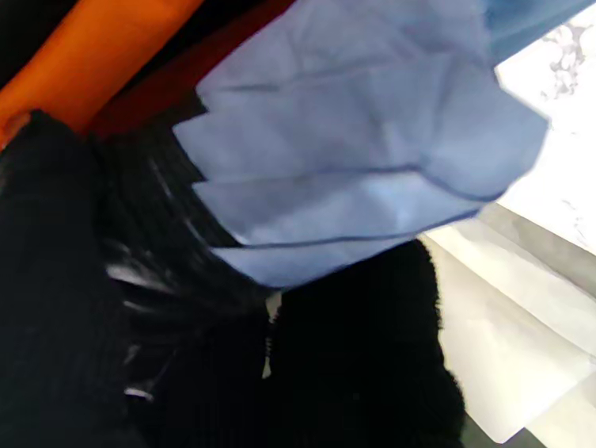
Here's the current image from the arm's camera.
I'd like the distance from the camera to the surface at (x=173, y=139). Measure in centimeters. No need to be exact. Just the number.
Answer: 9
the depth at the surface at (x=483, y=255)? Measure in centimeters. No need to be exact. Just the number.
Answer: 64
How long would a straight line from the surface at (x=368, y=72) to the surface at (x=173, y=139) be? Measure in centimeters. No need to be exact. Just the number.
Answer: 4
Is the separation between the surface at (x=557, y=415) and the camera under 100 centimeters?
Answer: Yes
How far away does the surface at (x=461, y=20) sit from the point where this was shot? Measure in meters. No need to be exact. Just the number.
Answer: 0.08
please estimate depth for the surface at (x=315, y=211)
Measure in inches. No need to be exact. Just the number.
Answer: 3
